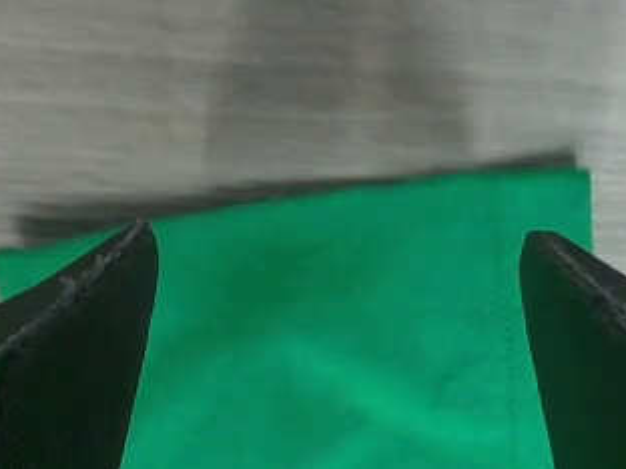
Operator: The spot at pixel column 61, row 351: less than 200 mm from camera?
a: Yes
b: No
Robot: a
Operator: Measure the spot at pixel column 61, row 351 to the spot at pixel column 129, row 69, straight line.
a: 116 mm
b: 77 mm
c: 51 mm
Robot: b
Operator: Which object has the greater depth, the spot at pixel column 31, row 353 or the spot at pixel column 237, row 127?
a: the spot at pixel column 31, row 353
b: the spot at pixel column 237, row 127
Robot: b
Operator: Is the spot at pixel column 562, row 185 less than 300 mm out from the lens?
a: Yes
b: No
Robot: a
